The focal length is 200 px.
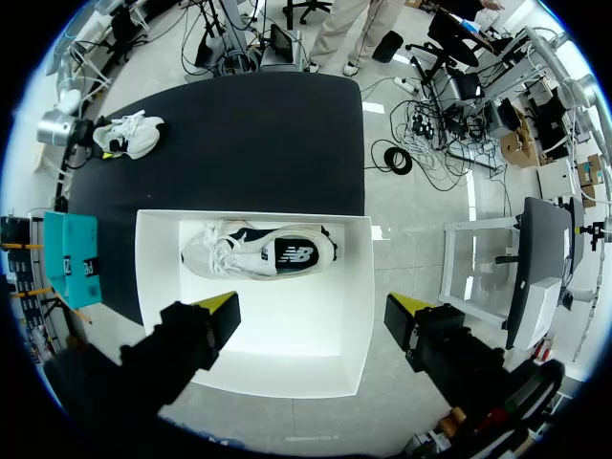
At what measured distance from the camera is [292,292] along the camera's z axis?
1.260 feet

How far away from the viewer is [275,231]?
30.9 centimetres

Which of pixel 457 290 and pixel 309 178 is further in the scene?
pixel 457 290

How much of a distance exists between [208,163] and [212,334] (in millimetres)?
412

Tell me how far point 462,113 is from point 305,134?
1.452 meters

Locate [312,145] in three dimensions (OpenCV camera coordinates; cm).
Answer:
(-0.1, -16.4, 40.7)

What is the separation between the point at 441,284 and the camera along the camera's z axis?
46.76 inches

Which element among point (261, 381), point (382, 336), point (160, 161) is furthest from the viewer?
point (382, 336)

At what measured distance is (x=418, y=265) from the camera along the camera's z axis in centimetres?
118.3

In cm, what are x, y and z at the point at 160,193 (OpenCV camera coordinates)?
(-37.0, -7.1, 38.2)

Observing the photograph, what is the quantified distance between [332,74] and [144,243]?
1586 mm

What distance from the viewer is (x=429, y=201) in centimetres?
121.0

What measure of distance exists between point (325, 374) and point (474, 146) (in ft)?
5.858

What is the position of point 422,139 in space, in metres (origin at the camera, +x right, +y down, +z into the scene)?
(0.798, -0.613, 1.223)

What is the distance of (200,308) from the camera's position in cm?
8.0

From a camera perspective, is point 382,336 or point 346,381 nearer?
point 346,381

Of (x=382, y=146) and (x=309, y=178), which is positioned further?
(x=382, y=146)

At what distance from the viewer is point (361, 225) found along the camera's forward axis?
0.289 meters

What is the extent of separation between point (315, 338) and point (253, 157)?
0.409m

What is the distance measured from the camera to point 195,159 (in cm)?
39.2

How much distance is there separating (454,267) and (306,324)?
1333 millimetres

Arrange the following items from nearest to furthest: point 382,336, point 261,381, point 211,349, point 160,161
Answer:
point 211,349 < point 261,381 < point 160,161 < point 382,336

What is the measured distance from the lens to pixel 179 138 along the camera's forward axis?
39.2 centimetres
